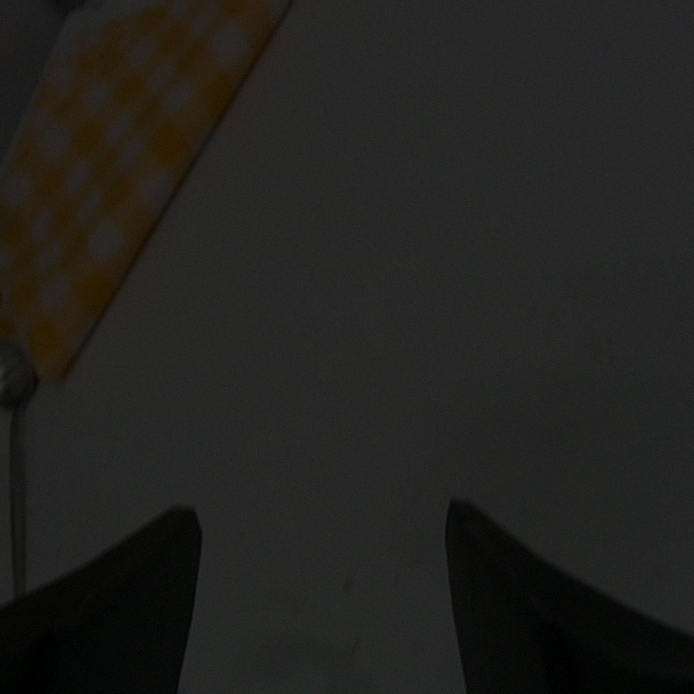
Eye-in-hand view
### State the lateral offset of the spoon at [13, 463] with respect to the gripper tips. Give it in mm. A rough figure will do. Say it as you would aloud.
Two hundred twenty-six millimetres left

